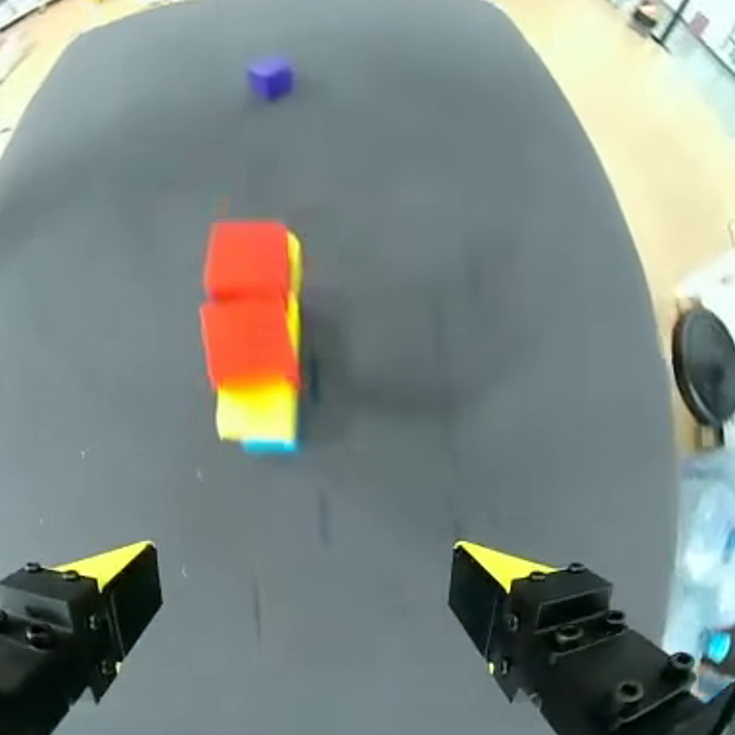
Prompt: width of the red cubes?
Response: Around 3.2 cm

Prompt: distance from camera to the purple cube?
Response: Around 27.5 cm

